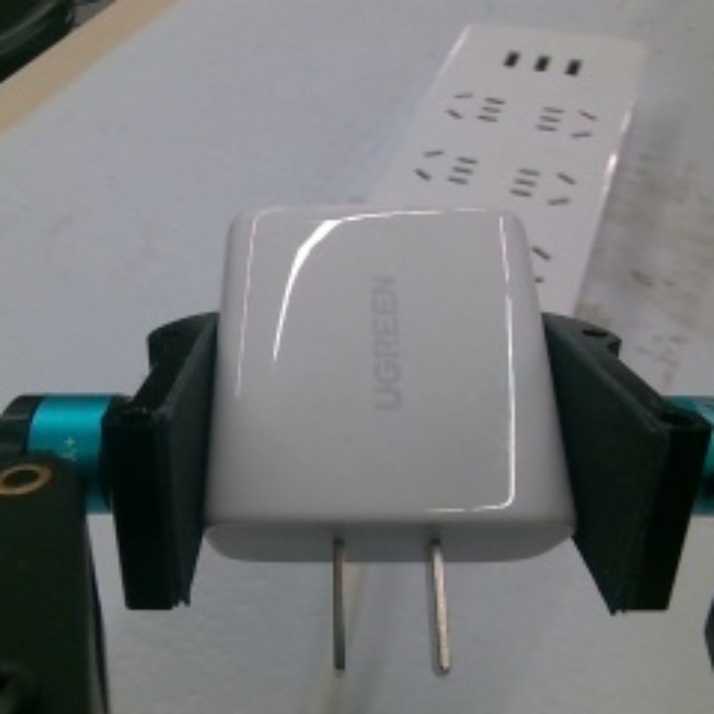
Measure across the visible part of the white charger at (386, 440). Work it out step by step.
Real size ≈ 4.8 cm
Opposite edges: (212, 440), (560, 440)
Apparent size = 560 - 212 = 348 px
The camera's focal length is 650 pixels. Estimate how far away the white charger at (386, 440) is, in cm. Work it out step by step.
Depth = focal length · real size / apparent size = 650 · 4.8 / 348 = 9.0 cm
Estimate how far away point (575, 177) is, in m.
0.250
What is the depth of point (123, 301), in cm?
28.0
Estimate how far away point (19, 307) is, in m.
0.285
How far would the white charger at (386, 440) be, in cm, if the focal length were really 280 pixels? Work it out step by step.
Depth = focal length · real size / apparent size = 280 · 4.8 / 348 = 3.9 cm
